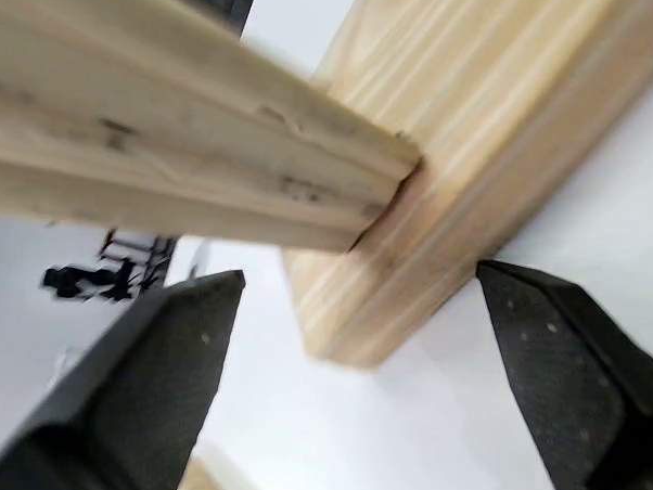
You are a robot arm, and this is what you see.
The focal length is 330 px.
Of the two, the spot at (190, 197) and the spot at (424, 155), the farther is the spot at (424, 155).
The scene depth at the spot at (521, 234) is 10.4 centimeters.
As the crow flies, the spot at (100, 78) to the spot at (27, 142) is 1.9 centimeters.
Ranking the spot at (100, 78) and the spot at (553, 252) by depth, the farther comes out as the spot at (553, 252).
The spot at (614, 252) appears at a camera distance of 8.6 centimeters.
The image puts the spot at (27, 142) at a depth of 6.8 centimeters.
